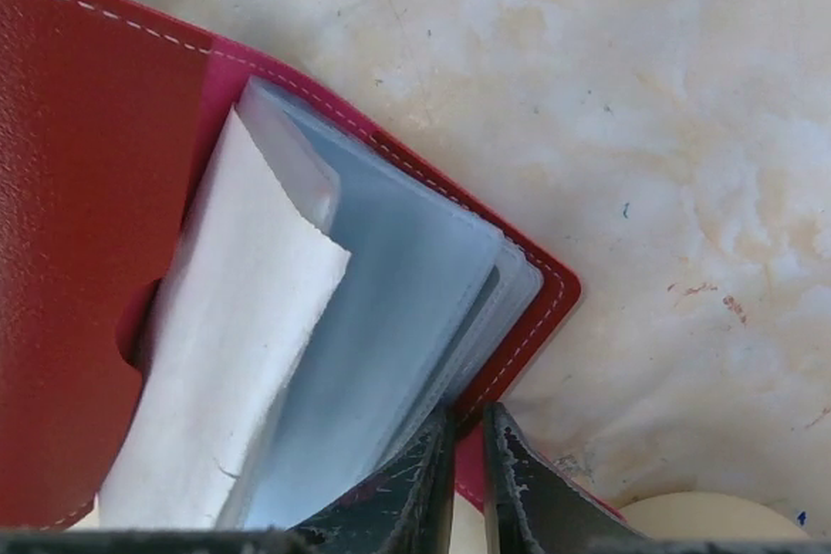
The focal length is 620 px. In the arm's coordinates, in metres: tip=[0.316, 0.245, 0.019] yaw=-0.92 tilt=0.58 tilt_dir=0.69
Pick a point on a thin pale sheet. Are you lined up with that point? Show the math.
Thin pale sheet: pixel (259, 264)
Where the gripper would land: (467, 410)
Error right in the image ≈ -0.028 m
Error up in the image ≈ 0.045 m
Image right, in the arm's axes = (cos(yaw), sin(yaw)) = (cos(-0.92), sin(-0.92)) = (0.606, -0.796)
Image up, in the arm's axes = (-sin(yaw), cos(yaw)) = (0.796, 0.606)
Move = error right × image right + error up × image up = -0.028 × (0.606, -0.796) + 0.045 × (0.796, 0.606) = (0.019, 0.050) m
Goal = tip + move = (0.316, 0.245) + (0.019, 0.050) = (0.335, 0.295) m
Distance to move = √(0.019² + 0.050²) = 0.053 m
Lined up (within 0.02 m)? 0.053 ≥ 0.02, so no
